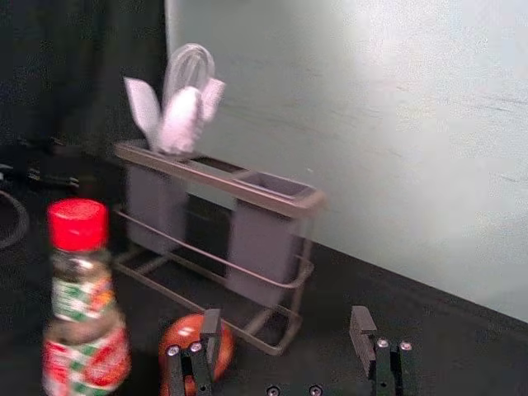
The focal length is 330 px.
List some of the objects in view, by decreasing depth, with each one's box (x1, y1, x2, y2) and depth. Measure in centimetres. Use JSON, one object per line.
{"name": "utensil holder rack", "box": [115, 140, 326, 356], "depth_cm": 36.4}
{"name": "red tomato", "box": [158, 314, 234, 396], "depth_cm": 29.3}
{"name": "seasoning bottle", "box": [43, 199, 130, 396], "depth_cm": 22.4}

